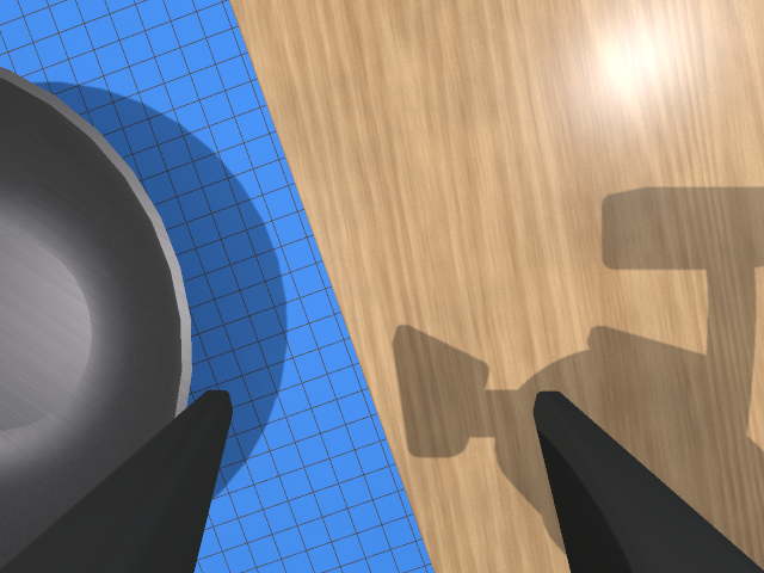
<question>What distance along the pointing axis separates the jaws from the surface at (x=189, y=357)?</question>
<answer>36 millimeters</answer>
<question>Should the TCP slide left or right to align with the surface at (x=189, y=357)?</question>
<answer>Left</answer>
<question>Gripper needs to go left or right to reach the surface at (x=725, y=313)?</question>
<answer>Right</answer>
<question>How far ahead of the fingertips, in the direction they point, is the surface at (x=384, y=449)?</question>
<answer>50 millimeters</answer>
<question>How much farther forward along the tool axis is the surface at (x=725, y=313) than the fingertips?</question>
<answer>76 millimeters</answer>
